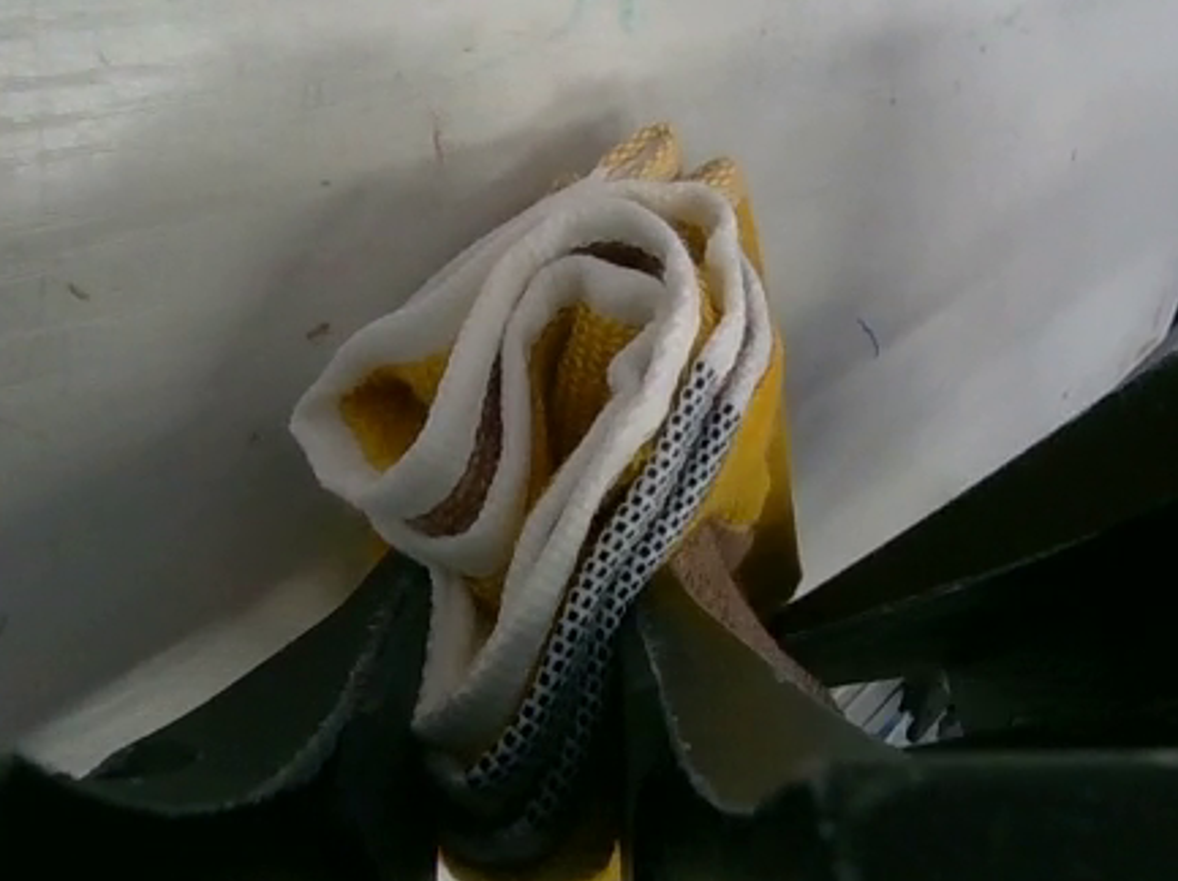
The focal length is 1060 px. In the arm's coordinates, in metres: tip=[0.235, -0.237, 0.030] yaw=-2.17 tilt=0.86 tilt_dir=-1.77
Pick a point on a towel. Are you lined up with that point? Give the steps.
Towel: at (559, 428)
Where the gripper would land if it went straight down: (426, 457)
Error right in the picture ~ -0.008 m (as if seen from straight overhead; perspective puts the point's pixel right of the landing spot)
Error up in the picture ~ 0.027 m
Picture right, in the arm's axes = (cos(yaw), sin(yaw)) = (cos(-2.17), sin(-2.17)) = (-0.564, -0.826)
Picture up, in the arm's axes = (-sin(yaw), cos(yaw)) = (0.826, -0.564)
Move = error right * picture right + error up * picture up = -0.008 * (-0.564, -0.826) + 0.027 * (0.826, -0.564) = (0.027, -0.009) m
Goal = tip + move = (0.235, -0.237) + (0.027, -0.009) = (0.262, -0.246) m
Length of the move = sqrt(0.027**2 + (-0.009)**2) = 0.028 m
Lined up (within 0.02 m)? 0.028 >= 0.02, so no
